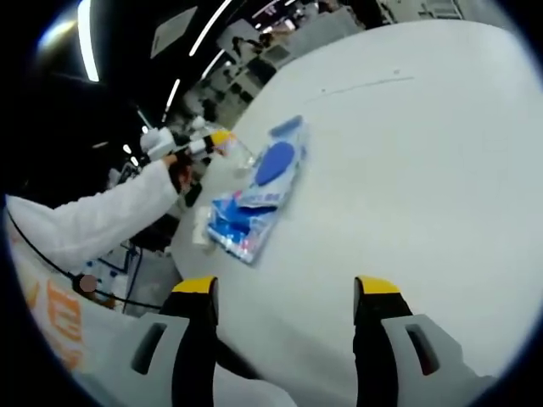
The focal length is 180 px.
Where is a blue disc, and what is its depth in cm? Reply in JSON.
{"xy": [277, 157], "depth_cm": 33.8}
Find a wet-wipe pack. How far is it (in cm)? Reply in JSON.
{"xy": [243, 215], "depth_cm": 29.0}
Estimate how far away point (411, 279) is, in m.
0.121
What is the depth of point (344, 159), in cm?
24.6
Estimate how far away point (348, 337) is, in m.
0.129
